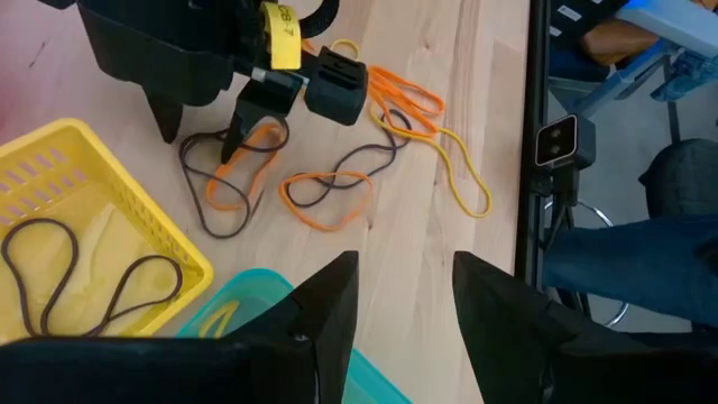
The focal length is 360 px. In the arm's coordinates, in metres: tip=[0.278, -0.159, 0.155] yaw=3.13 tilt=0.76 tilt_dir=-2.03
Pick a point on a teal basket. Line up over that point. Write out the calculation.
Teal basket: pixel (258, 286)
Going straight down, the gripper lands at: (289, 301)
Error right in the image ≈ -0.026 m
Error up in the image ≈ 0.006 m
Image right, in the arm's axes = (cos(yaw), sin(yaw)) = (cos(3.13), sin(3.13)) = (-1.000, 0.012)
Image up, in the arm's axes = (-sin(yaw), cos(yaw)) = (-0.012, -1.000)
Move = error right × image right + error up × image up = -0.026 × (-1.000, 0.012) + 0.006 × (-0.012, -1.000) = (0.026, -0.006) m
New position = tip + move = (0.278, -0.159) + (0.026, -0.006) = (0.304, -0.165) m
Distance to move = √(0.026² + (-0.006)²) = 0.027 m
Lined up before moving (within 0.02 m)? 0.027 ≥ 0.02, so no
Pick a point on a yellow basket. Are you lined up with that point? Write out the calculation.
Yellow basket: pixel (58, 162)
Going straight down, the gripper lands at: (289, 301)
Error right in the image ≈ -0.137 m
Error up in the image ≈ 0.068 m
Image right, in the arm's axes = (cos(yaw), sin(yaw)) = (cos(3.13), sin(3.13)) = (-1.000, 0.012)
Image up, in the arm's axes = (-sin(yaw), cos(yaw)) = (-0.012, -1.000)
Move = error right × image right + error up × image up = -0.137 × (-1.000, 0.012) + 0.068 × (-0.012, -1.000) = (0.136, -0.070) m
New position = tip + move = (0.278, -0.159) + (0.136, -0.070) = (0.414, -0.229) m
Distance to move = √(0.136² + (-0.070)²) = 0.153 m
Lined up (within 0.02 m)? 0.153 ≥ 0.02, so no
